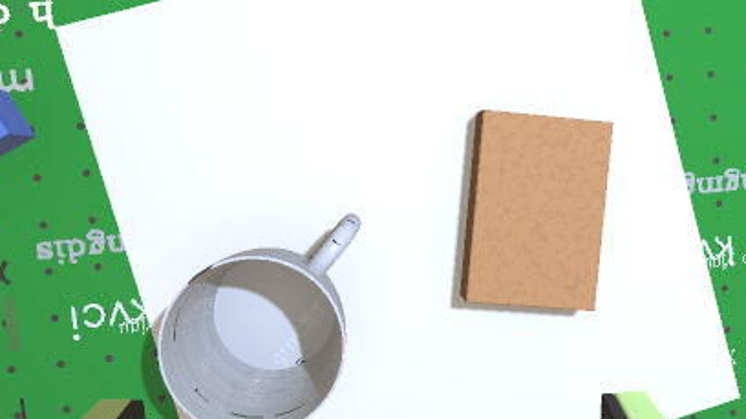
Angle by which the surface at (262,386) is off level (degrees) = 83°
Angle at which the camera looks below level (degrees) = 87°
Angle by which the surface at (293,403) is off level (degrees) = 87°
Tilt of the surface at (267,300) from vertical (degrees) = 90°
